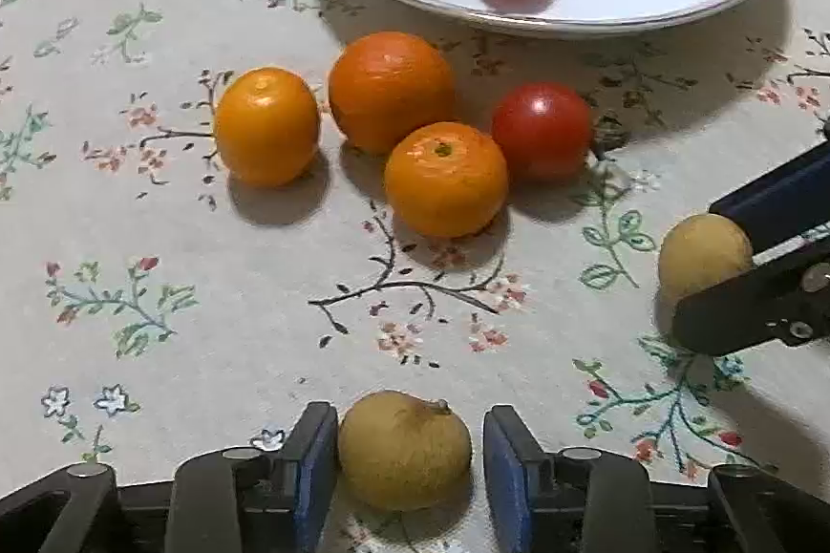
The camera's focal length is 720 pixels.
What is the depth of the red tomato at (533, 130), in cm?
19.4
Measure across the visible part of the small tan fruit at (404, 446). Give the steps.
Physical size ≈ 2.6 cm
Opposite edges: (404, 393), (404, 510)
Apparent size = 510 − 393 = 117 px
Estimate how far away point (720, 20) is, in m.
0.232
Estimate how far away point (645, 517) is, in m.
0.085
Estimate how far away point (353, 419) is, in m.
0.151
